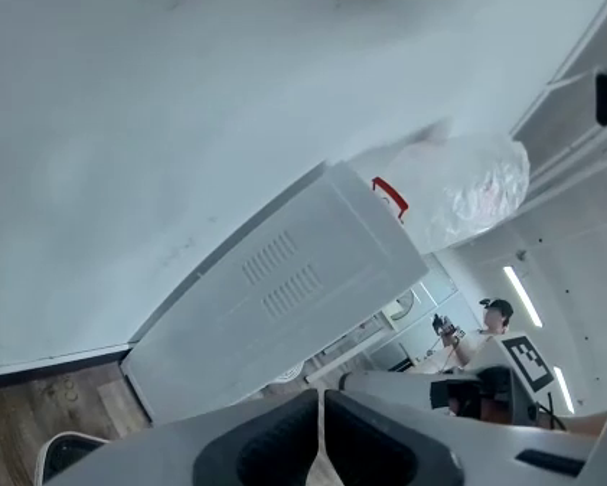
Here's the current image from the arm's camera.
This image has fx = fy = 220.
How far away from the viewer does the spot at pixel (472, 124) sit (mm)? The camera is 656 millimeters from the spot at pixel (472, 124).
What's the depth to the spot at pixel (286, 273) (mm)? About 400 millimeters.
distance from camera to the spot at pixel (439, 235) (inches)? It's 18.0 inches away.
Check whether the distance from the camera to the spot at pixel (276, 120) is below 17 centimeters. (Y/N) N
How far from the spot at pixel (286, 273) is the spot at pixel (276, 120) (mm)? Just about 249 millimeters.
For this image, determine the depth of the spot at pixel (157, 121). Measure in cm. 19.3 centimeters from the camera.
